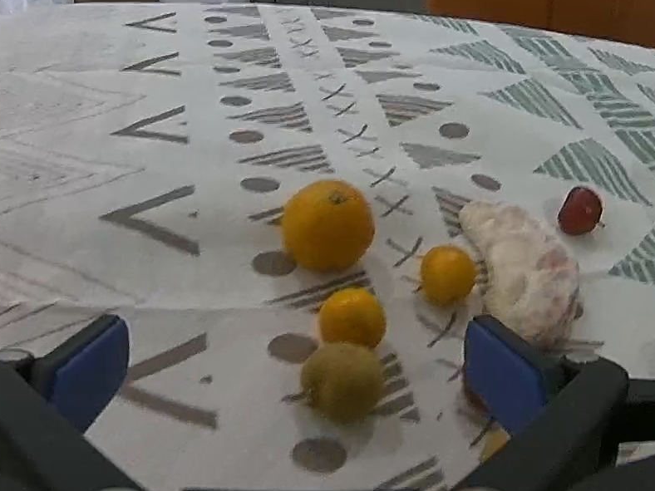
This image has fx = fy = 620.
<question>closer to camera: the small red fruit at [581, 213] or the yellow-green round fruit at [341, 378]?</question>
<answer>The yellow-green round fruit</answer>
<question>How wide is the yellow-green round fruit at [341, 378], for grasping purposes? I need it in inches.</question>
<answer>1.1 in</answer>
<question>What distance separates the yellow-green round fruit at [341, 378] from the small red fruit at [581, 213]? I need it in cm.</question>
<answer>17.0 cm</answer>
